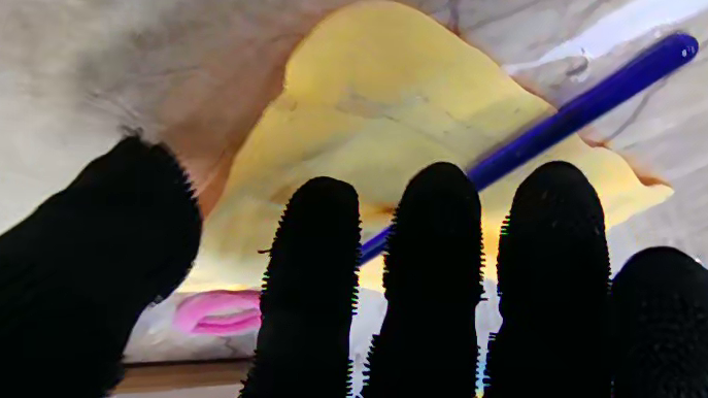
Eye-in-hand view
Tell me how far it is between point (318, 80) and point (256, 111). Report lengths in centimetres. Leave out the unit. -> 1.5
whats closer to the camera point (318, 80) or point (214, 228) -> point (318, 80)
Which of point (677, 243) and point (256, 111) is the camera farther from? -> point (677, 243)
